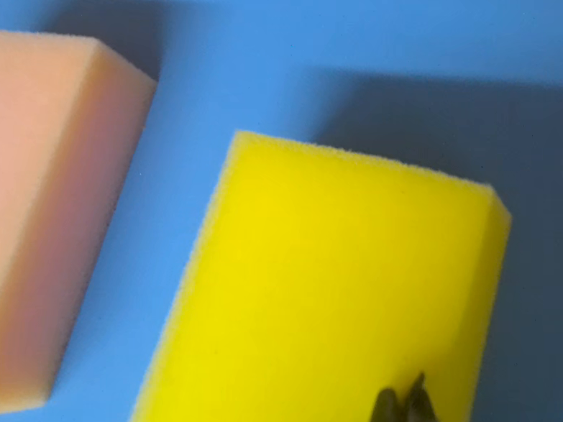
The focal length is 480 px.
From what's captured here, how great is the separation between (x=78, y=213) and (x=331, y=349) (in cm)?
9.8

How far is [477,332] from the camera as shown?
104 mm

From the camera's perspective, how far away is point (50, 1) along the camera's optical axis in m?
0.220

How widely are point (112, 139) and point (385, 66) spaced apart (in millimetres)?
92

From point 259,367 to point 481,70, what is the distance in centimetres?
9.9

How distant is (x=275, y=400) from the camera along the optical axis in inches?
4.37

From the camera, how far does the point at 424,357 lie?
3.93 inches

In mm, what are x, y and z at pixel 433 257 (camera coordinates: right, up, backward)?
(33, -9, -103)

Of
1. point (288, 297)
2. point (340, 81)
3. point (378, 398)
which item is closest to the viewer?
point (378, 398)

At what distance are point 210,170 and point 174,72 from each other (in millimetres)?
41

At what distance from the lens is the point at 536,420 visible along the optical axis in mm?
116

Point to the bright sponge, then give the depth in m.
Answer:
[312, 308], 0.112 m

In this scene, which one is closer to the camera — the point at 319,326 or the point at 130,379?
the point at 319,326

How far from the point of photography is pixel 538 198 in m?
0.124

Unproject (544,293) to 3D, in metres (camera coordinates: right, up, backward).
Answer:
(0.069, -0.021, -0.119)

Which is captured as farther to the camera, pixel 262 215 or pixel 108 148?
pixel 108 148

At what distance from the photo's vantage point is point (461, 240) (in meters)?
0.101

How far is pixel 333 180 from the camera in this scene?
116 millimetres
